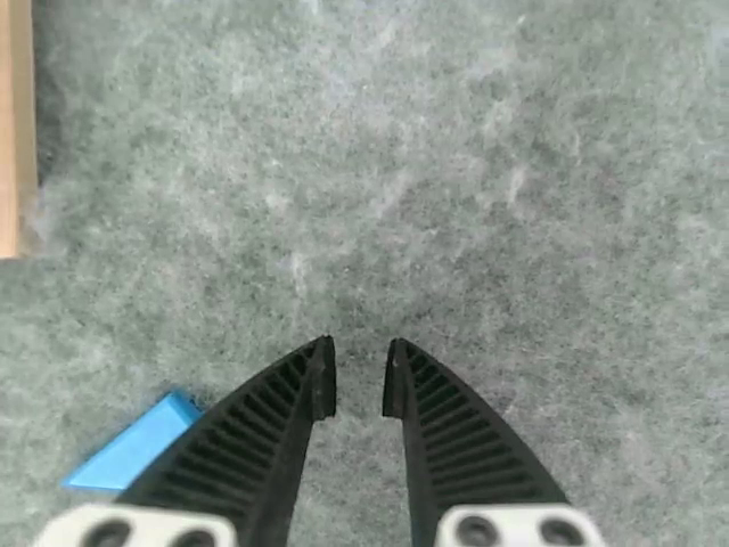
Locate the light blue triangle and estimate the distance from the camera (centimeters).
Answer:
(131, 445), 12.6 centimeters

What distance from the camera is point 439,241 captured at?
134mm

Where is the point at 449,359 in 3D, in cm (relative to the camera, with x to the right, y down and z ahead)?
(2.4, 2.5, 13.8)

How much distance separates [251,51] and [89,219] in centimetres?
5.7

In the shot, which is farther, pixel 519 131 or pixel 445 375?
pixel 519 131

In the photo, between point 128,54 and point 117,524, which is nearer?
point 117,524

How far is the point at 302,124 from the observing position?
0.129 metres

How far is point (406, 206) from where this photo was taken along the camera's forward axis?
0.435 feet

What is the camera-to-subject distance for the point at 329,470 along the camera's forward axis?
13.7 centimetres

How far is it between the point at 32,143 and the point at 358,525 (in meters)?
0.126

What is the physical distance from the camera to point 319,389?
11.2cm

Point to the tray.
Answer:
(15,137)

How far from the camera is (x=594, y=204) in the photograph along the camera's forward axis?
0.136 meters

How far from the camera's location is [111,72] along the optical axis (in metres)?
0.125

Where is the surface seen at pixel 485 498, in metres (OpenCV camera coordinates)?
(0.019, 0.036, 0.080)

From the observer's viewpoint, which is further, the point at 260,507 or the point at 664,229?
the point at 664,229

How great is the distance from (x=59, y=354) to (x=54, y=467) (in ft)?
0.095

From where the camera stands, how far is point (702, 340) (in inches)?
5.61

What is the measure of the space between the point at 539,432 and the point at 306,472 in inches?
2.50
